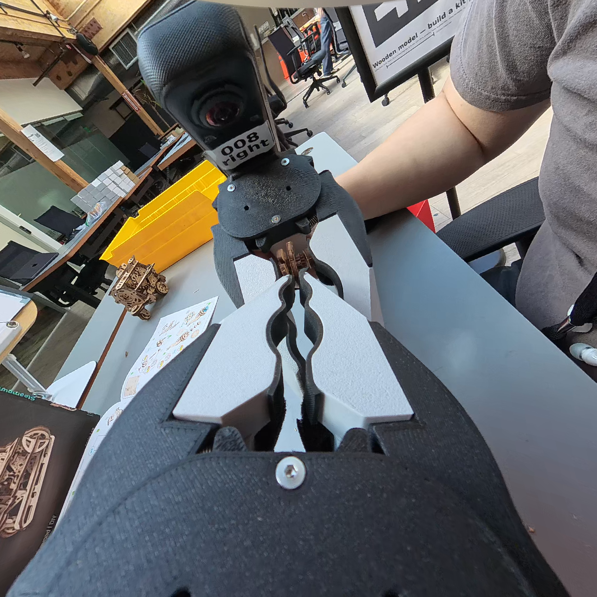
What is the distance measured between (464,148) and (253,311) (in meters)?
0.318

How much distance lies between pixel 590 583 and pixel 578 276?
18.2cm

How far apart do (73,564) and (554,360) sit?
0.751ft

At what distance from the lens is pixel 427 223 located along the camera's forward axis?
1104 mm

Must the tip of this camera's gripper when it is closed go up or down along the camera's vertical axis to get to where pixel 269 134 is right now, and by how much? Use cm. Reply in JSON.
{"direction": "up", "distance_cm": 8.3}

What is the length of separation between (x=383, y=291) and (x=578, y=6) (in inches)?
8.43

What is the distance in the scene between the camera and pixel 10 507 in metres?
0.256

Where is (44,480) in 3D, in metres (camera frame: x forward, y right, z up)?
(0.285, -0.289, -0.207)

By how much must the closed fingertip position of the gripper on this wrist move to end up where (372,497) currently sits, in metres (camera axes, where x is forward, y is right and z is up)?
(-0.106, 0.014, -0.051)

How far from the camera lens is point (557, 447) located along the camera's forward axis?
5.34 inches

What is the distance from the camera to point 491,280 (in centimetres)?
35.1

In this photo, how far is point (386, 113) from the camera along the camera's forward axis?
7.626 ft

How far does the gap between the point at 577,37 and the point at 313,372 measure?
0.252m

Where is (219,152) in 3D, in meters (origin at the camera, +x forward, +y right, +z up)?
(0.145, -0.046, 0.085)

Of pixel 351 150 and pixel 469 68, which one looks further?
pixel 351 150

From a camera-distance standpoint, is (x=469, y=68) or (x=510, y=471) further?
(x=469, y=68)

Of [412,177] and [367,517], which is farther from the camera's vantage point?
[412,177]

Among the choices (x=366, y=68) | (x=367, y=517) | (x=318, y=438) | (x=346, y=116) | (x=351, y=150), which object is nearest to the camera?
(x=367, y=517)

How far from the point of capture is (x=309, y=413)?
0.081 m

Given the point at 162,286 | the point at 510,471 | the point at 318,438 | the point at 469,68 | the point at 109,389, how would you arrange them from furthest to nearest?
the point at 162,286 → the point at 109,389 → the point at 469,68 → the point at 318,438 → the point at 510,471

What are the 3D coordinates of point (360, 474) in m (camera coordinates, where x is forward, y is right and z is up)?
(0.050, 0.012, -0.035)

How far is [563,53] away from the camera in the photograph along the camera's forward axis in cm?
16.1

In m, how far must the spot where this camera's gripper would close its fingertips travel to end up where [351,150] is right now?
2.469

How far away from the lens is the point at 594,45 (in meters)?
0.143

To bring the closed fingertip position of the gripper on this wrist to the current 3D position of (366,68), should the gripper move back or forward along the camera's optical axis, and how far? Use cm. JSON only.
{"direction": "forward", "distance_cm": 44.7}

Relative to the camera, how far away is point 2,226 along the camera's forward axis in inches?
152.97

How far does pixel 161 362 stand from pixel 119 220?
2931 mm
